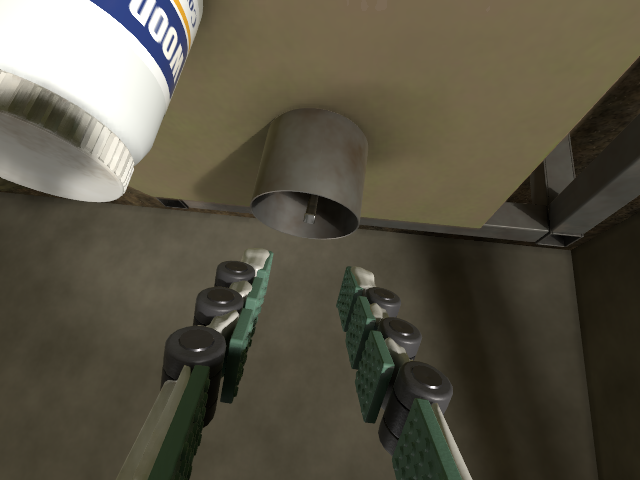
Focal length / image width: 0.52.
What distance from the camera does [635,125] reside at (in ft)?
0.933

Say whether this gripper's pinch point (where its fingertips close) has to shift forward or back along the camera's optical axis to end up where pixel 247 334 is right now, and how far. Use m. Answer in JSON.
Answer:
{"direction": "back", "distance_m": 0.044}

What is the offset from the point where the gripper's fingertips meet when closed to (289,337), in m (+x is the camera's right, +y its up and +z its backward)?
(-0.189, -0.599, -2.036)

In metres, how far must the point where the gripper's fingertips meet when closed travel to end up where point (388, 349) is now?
0.050

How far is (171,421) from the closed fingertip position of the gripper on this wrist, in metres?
0.086

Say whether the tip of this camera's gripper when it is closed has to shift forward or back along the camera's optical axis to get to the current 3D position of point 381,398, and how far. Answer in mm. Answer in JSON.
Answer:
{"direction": "back", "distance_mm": 47}

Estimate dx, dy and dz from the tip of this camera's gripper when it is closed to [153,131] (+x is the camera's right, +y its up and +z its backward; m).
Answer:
(-0.074, 0.077, -0.016)

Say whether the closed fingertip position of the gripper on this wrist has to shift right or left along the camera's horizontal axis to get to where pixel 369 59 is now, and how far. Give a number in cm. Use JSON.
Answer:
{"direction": "right", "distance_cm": 3.8}

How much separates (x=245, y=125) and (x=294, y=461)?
2123mm

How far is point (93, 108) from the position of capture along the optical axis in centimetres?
13.3

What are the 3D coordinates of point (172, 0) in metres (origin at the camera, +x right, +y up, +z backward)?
(-0.070, 0.114, -0.162)

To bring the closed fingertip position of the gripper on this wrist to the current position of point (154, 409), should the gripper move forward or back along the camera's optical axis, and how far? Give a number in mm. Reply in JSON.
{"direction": "back", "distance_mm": 73}

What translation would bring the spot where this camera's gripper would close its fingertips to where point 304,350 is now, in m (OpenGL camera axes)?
(-0.092, -0.671, -1.999)

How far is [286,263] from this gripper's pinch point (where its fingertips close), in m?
2.237

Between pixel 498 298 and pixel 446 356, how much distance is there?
507mm

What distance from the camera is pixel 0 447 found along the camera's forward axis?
6.839ft

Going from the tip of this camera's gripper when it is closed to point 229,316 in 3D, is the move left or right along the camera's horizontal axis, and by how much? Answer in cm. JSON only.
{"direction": "left", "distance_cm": 2.1}

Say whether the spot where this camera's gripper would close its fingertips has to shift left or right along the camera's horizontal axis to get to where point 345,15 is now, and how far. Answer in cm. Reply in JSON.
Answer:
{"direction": "right", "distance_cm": 2.1}

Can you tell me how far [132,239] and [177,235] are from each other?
344 millimetres

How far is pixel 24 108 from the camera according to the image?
115mm
